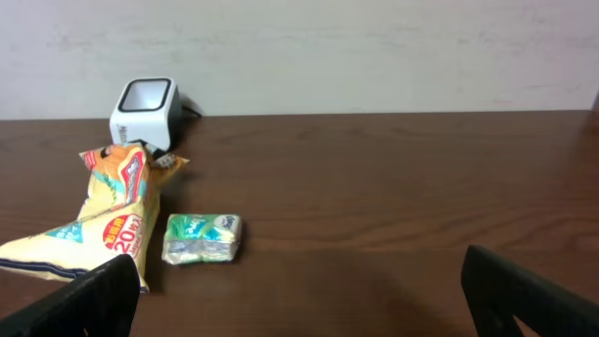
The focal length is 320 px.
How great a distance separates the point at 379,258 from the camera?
31.6 cm

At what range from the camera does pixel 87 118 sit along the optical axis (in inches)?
24.37

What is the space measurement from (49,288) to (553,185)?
58.3 cm

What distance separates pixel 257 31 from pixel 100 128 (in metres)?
0.344

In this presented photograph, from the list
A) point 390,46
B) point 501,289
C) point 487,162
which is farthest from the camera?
point 390,46

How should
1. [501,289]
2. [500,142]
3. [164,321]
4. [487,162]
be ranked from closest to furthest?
[501,289], [164,321], [487,162], [500,142]

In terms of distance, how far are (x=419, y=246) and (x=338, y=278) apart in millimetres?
96

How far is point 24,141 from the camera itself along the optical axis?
0.546m

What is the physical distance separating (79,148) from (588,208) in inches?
28.51

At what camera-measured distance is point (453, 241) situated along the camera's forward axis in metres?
0.333

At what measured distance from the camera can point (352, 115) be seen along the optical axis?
61.4 centimetres

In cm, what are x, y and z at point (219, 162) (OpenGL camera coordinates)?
(-11.9, 1.0, -47.3)

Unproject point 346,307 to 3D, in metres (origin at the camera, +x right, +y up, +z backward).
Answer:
(0.040, -0.117, -0.270)

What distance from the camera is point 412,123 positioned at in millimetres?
576

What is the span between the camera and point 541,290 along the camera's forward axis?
68mm

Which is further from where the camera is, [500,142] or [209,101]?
[209,101]

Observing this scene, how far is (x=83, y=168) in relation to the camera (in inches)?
18.27

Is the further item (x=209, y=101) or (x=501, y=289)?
(x=209, y=101)

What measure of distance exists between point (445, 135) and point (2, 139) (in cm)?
77.7

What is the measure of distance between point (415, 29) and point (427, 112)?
156 mm

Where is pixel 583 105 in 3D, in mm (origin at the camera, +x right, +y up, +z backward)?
(551, 122, -618)

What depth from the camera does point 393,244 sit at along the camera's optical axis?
33.1 centimetres

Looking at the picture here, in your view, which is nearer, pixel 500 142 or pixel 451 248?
pixel 451 248
